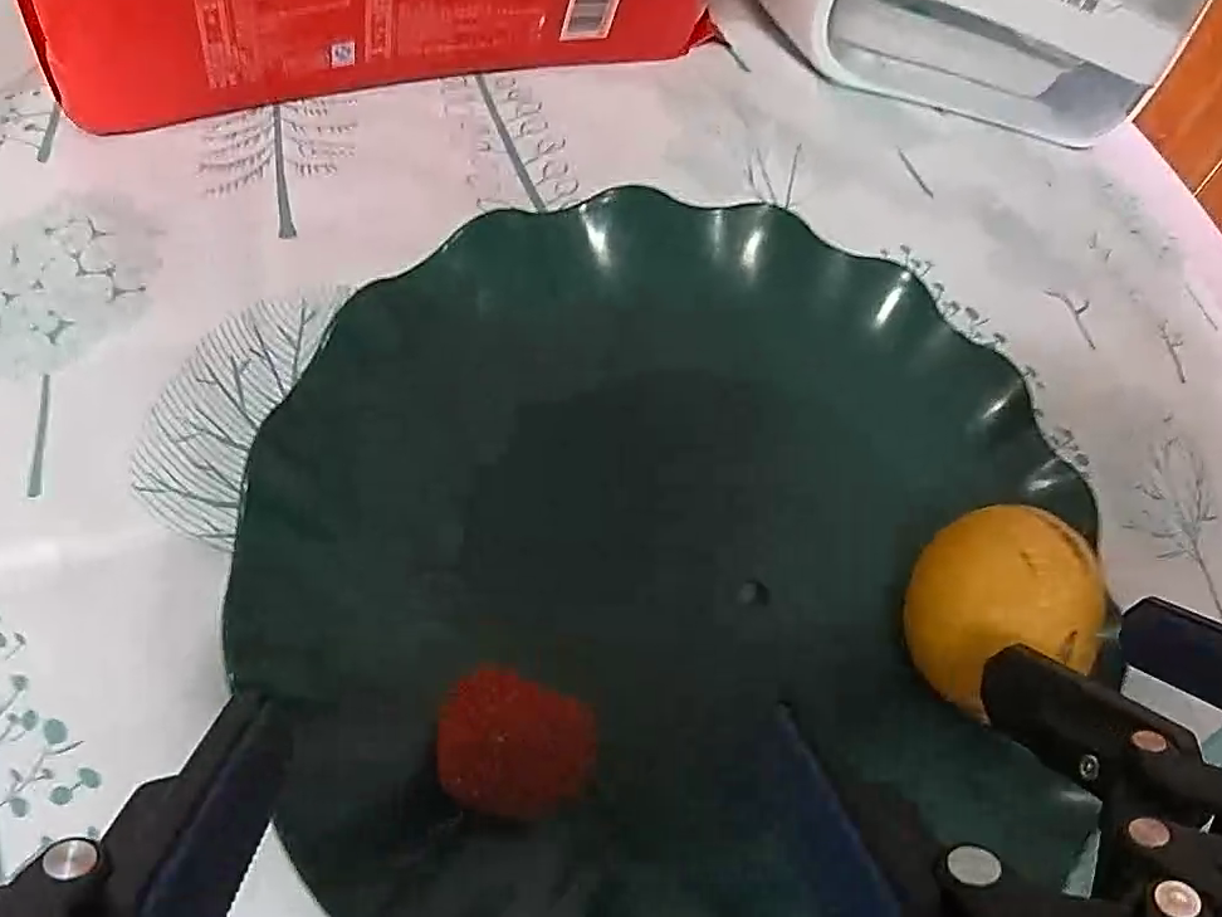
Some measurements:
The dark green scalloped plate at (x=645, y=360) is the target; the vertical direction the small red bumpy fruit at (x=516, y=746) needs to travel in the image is up.
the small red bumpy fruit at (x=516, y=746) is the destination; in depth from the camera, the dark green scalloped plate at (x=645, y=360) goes closer
